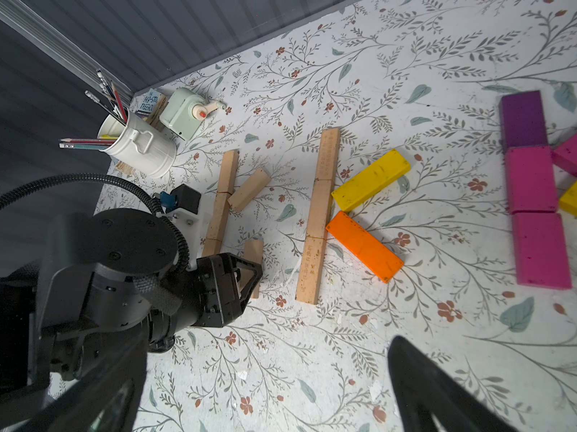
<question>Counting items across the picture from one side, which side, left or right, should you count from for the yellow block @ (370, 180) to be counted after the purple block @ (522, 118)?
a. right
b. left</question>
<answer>a. right</answer>
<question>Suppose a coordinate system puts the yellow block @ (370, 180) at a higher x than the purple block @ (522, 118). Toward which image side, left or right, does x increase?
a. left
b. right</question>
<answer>a. left</answer>
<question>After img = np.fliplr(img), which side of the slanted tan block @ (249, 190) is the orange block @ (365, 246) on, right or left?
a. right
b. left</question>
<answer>b. left</answer>
